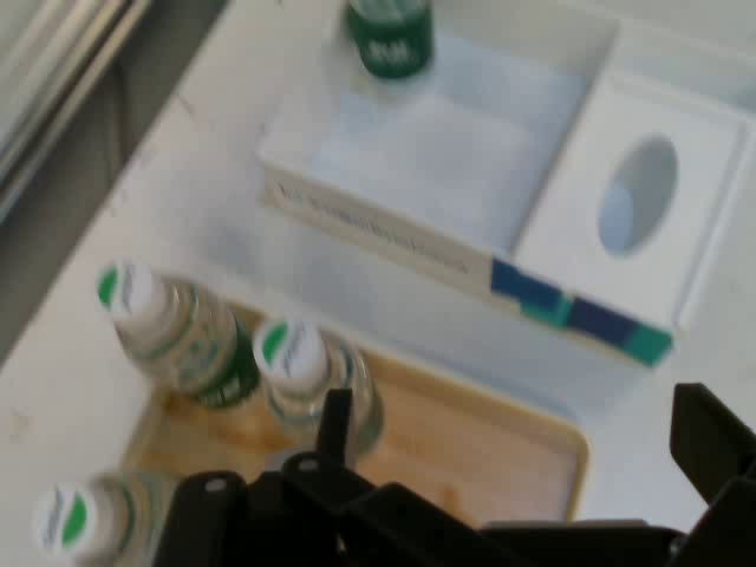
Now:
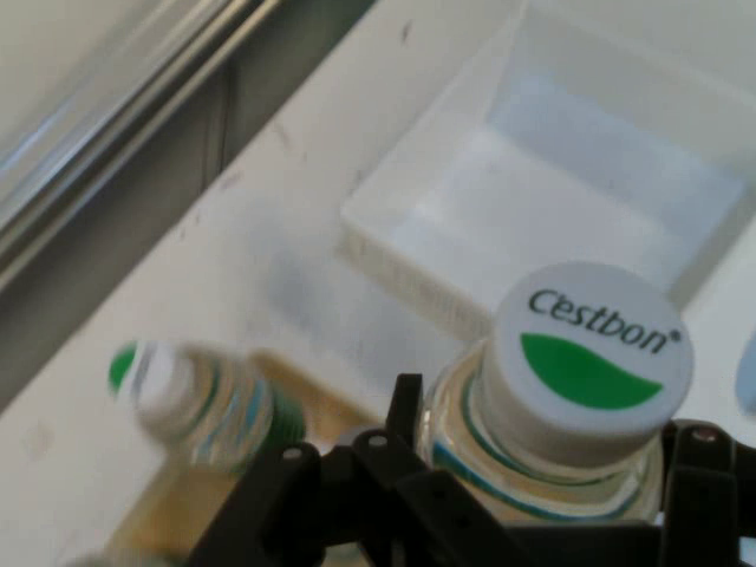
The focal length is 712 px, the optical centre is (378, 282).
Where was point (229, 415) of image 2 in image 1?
[202, 326]
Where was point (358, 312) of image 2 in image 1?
[289, 249]
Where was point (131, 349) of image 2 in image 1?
[113, 271]
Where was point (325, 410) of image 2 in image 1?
hidden
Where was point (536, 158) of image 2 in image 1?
[417, 92]
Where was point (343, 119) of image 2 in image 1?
[241, 86]
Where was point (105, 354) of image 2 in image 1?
[62, 330]
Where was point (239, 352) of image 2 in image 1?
hidden
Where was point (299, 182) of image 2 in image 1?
[212, 147]
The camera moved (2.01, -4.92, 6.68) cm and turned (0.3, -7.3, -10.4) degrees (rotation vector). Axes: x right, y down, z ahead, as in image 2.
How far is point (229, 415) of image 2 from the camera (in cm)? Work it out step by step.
Match in image 1: (202, 326)
Lens distortion: small
Corrected for the turn = (202, 326) rotated by (-0.3, 7.3, 10.4) degrees = (290, 305)
Shift in y = 305 - 415 = -110 px
Pixels from centre = 305 - 282 = 23 px
Depth = (focal length · move down - pixels from centre · move ahead) / shift = (712 · (-4.92) - 23 · 6.68) / (-110) = (-3503.04 - 153.64) / (-110) = -3656.68 / (-110) = 33.2 cm
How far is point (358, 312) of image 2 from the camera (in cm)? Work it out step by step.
Match in image 1: (289, 249)
Lens distortion: small
Corrected for the turn = (289, 249) rotated by (-0.3, 7.3, 10.4) degrees = (387, 246)
Shift in y = 246 - 312 = -66 px
Pixels from centre = 246 - 282 = -36 px
Depth = (focal length · move down - pixels from centre · move ahead) / shift = (712 · (-4.92) - (-36) · 6.68) / (-66) = (-3503.04 - (-240.48)) / (-66) = -3262.56 / (-66) = 49.4 cm
